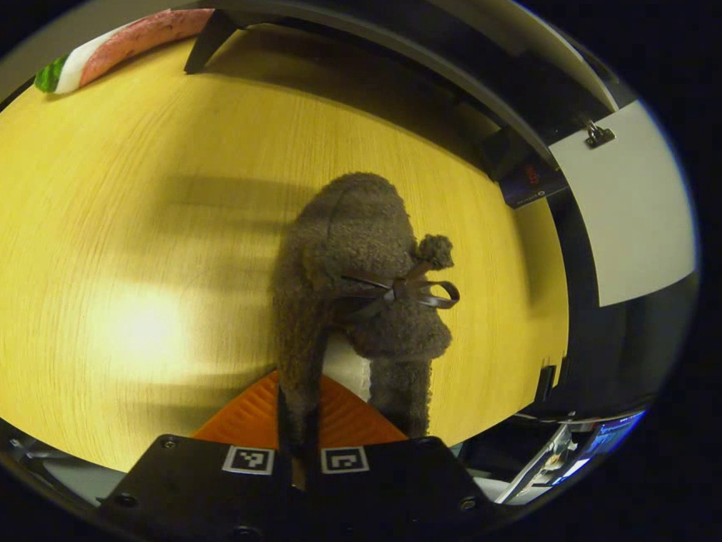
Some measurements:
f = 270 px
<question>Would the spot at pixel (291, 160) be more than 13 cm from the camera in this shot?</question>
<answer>Yes.</answer>
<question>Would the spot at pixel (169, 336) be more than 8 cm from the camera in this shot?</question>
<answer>Yes.</answer>
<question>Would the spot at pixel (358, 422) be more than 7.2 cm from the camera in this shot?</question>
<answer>Yes.</answer>
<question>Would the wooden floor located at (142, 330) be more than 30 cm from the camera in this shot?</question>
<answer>No.</answer>
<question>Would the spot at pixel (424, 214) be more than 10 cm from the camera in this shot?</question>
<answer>Yes.</answer>
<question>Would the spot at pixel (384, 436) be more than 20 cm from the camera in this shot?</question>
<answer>No.</answer>
